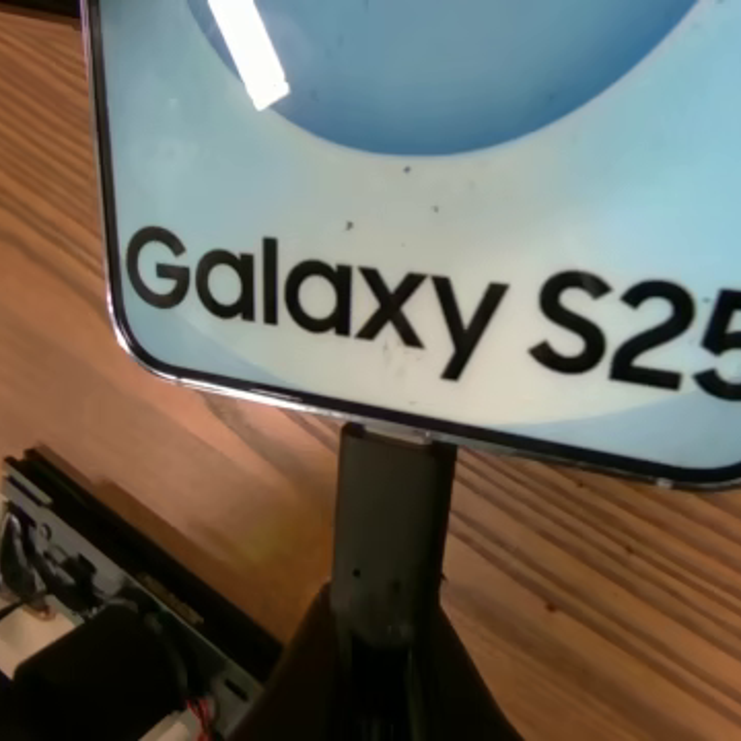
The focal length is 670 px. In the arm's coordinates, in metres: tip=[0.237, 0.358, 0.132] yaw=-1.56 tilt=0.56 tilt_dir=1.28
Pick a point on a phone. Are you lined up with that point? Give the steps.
Phone: at (492, 217)
Where the gripper would land: (608, 377)
Error right in the picture ~ 0.021 m, ignoring height (the point only appears left of the landing spot because of the viewpoint)
Error up in the picture ~ 0.056 m
Picture right, in the arm's axes = (cos(yaw), sin(yaw)) = (cos(-1.56), sin(-1.56)) = (0.011, -1.000)
Picture up, in the arm's axes = (-sin(yaw), cos(yaw)) = (1.000, 0.011)
Move = error right * picture right + error up * picture up = 0.021 * (0.011, -1.000) + 0.056 * (1.000, 0.011) = (0.056, -0.020) m
Goal = tip + move = (0.237, 0.358) + (0.056, -0.020) = (0.293, 0.338) m
Length of the move = sqrt(0.056**2 + (-0.020)**2) = 0.059 m
Lined up (within 0.02 m)? 0.059 >= 0.02, so no
